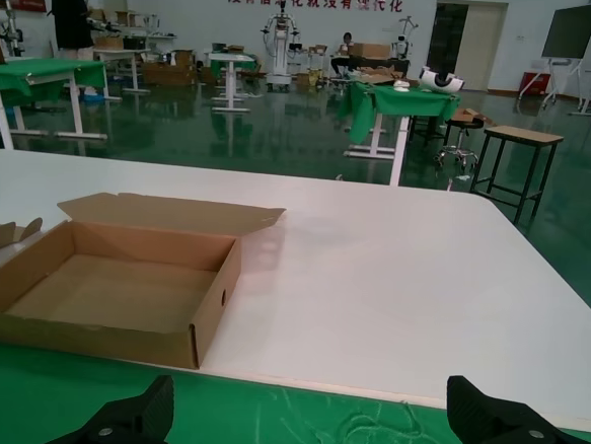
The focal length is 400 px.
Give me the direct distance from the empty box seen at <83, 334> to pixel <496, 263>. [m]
0.57 m

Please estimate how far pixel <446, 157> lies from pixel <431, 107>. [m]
1.68 m

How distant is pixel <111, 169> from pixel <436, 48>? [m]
7.17 m

